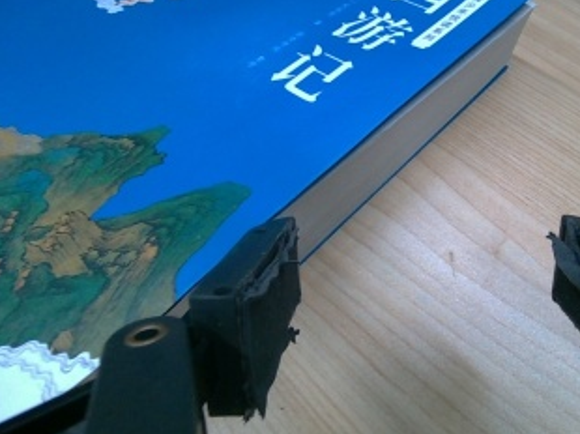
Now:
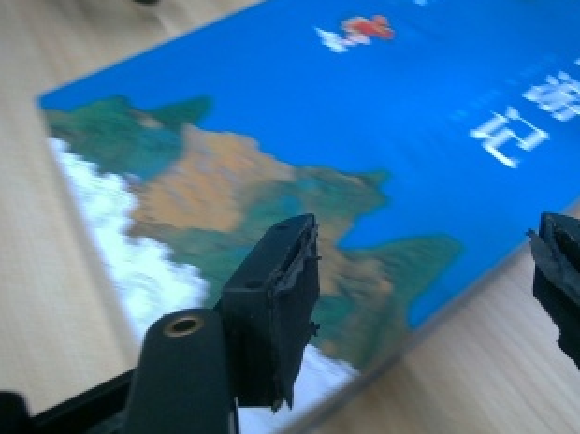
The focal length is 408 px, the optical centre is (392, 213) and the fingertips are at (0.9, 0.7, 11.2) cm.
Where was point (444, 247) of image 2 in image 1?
[227, 196]
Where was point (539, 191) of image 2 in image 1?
[341, 120]
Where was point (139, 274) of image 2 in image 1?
out of view
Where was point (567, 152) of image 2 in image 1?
[374, 77]
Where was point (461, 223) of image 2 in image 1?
[250, 167]
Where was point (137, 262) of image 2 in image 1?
out of view
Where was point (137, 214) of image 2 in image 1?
out of view
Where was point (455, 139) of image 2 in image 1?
[250, 84]
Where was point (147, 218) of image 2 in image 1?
out of view
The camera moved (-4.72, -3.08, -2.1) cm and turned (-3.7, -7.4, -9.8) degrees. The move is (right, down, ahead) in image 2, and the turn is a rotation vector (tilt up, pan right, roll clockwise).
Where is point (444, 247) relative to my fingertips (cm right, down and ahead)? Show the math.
In image 1: (227, 196)
Lens distortion: small
Corrected for the turn = (227, 196) rotated by (3.7, 7.4, 9.8) degrees = (292, 148)
Shift in x = 292 - 444 = -152 px
Pixels from centre = 292 - 392 = -100 px
Depth = (focal length × move right - pixels from centre × move ahead) / shift = (408 × (-4.72) - (-100) × (-2.1)) / (-152) = (-1925.76 - 210) / (-152) = -2135.76 / (-152) = 14.1 cm
Right of the camera = (x - centre x) × depth / focal length = (444 - 392) × 14.1 / 408 = 1.8 cm
Down from the camera = (y - centre y) × depth / focal length = (247 - 213) × 14.1 / 408 = 1.2 cm
Offset = (right, down, depth) - fingertips = (1.8, 1.2, 14.1) - (0.9, 0.7, 11.2) = (0.9, 0.5, 2.9) cm
If I closed now, would that point be between the fingertips? no
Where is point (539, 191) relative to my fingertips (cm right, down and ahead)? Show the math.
In image 1: (341, 120)
Lens distortion: small
Corrected for the turn = (341, 120) rotated by (3.7, 7.4, 9.8) degrees = (412, 90)
Shift in x = 412 - 539 = -127 px
Pixels from centre = 412 - 392 = 20 px
Depth = (focal length × move right - pixels from centre × move ahead) / shift = (408 × (-4.72) - 20 × (-2.1)) / (-127) = (-1925.76 - (-42)) / (-127) = -1883.76 / (-127) = 14.8 cm
Right of the camera = (x - centre x) × depth / focal length = (539 - 392) × 14.8 / 408 = 5.3 cm
Down from the camera = (y - centre y) × depth / focal length = (191 - 213) × 14.8 / 408 = -0.8 cm
Offset = (right, down, depth) - fingertips = (5.3, -0.8, 14.8) - (0.9, 0.7, 11.2) = (4.4, -1.5, 3.6) cm
If I closed now, would that point be between the fingertips? no
